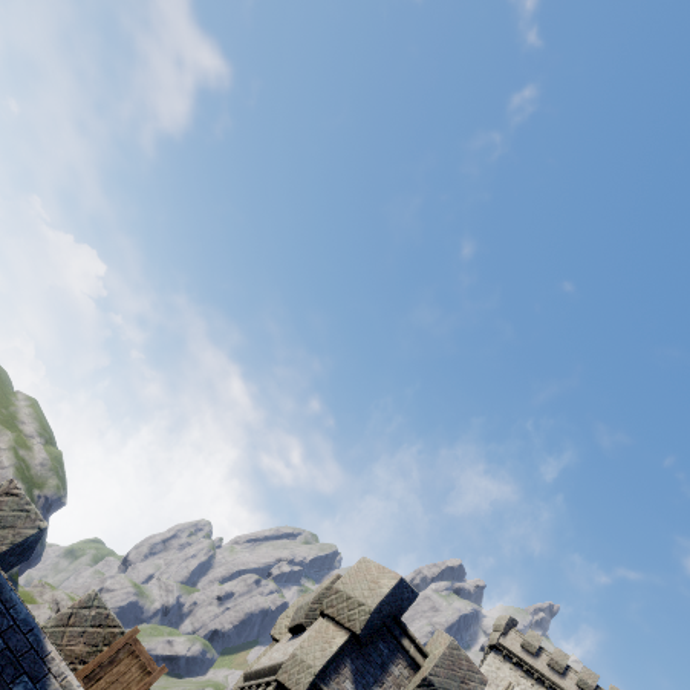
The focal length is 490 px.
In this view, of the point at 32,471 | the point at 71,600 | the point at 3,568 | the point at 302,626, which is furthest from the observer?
the point at 32,471

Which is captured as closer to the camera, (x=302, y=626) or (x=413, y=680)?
(x=413, y=680)

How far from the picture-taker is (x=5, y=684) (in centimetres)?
550

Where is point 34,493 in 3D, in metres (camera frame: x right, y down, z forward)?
(-48.10, 23.70, 77.14)

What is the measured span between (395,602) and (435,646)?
1579 millimetres

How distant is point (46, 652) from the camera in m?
5.80

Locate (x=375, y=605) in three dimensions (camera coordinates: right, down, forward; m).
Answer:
(0.77, 6.29, 11.08)

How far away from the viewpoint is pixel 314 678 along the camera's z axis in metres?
10.1

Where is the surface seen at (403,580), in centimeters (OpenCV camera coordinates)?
(152, 605, 1178)

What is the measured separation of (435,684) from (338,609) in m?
2.81

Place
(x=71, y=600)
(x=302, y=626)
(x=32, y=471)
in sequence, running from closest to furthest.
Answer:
(x=302, y=626), (x=71, y=600), (x=32, y=471)

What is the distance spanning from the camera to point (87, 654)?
30.2 feet

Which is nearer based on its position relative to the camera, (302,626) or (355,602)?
(355,602)

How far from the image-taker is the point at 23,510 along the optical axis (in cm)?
1035

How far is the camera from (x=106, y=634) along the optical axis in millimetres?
9502

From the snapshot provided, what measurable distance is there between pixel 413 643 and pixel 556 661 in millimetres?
37356

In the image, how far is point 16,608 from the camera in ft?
19.6

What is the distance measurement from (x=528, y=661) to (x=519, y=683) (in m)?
1.95

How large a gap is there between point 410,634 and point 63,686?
838cm

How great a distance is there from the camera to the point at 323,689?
10051 mm

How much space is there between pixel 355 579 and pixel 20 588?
73069 millimetres

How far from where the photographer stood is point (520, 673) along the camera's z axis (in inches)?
1507
